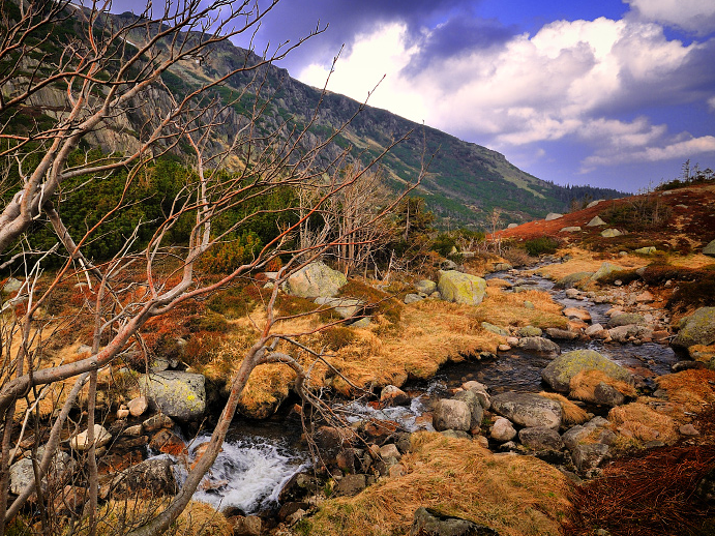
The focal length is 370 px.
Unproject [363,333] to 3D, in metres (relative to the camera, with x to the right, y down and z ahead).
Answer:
(0.09, 1.53, 8.60)

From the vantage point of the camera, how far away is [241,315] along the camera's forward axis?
8693 mm

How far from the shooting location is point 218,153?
2.21m

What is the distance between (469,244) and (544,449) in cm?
1901

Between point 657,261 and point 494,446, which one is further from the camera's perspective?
point 657,261

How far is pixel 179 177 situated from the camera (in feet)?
37.8

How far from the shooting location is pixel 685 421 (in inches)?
206

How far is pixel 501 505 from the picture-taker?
3828 mm

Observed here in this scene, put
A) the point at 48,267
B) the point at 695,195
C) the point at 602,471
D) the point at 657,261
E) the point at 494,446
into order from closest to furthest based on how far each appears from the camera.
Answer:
the point at 602,471
the point at 494,446
the point at 48,267
the point at 657,261
the point at 695,195

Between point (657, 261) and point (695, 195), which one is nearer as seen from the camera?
point (657, 261)

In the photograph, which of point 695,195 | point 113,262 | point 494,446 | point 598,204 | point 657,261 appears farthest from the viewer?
point 598,204

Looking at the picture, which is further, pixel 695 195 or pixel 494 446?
pixel 695 195

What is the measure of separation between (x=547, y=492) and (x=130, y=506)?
433 centimetres

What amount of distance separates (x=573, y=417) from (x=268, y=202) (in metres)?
9.53

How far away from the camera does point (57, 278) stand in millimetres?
1533

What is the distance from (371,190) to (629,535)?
903 centimetres

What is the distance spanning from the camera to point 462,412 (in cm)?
569

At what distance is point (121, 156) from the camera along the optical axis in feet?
7.67

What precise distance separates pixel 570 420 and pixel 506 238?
21713mm

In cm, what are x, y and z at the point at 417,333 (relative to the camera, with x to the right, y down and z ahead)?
(139, 159, 908)

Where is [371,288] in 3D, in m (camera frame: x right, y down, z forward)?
(0.36, 0.59, 10.93)

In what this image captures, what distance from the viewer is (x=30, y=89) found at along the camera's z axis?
1129 mm

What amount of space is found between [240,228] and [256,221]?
1.75 feet
